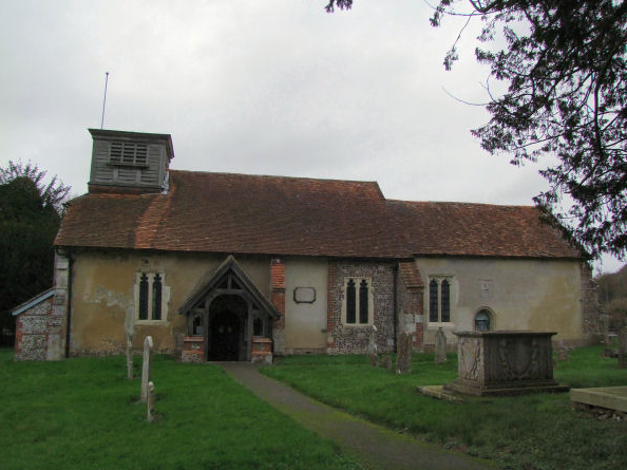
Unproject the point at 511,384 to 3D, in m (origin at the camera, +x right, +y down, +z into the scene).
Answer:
(3.94, 2.98, 10.97)

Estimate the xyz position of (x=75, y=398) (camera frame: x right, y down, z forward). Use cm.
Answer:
(-537, 369, 1246)

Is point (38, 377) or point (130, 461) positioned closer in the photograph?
point (130, 461)

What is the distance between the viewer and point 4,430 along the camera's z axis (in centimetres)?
957

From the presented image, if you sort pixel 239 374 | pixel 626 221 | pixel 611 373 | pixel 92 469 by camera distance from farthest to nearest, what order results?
pixel 239 374 > pixel 611 373 > pixel 626 221 > pixel 92 469

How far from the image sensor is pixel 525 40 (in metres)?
8.56

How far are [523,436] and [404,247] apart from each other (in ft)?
56.4

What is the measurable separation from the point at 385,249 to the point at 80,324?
42.9 feet

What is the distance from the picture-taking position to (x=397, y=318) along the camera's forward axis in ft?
79.3

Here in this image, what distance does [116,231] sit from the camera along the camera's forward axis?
22734 mm

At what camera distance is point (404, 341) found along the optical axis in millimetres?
16185

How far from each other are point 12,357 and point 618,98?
2292cm

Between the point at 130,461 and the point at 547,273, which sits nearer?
the point at 130,461

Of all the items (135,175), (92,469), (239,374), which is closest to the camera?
(92,469)

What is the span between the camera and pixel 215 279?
20.9m

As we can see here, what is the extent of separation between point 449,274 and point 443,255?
3.05ft

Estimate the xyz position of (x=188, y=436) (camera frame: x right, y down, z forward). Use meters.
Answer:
(-1.96, 3.15, 8.63)

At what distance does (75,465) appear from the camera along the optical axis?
7.31m

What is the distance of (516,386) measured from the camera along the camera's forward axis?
11.0 m

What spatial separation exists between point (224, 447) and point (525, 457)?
415 cm

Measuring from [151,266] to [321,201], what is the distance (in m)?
8.96

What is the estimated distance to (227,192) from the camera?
87.2 feet

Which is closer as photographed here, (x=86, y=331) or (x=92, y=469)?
(x=92, y=469)
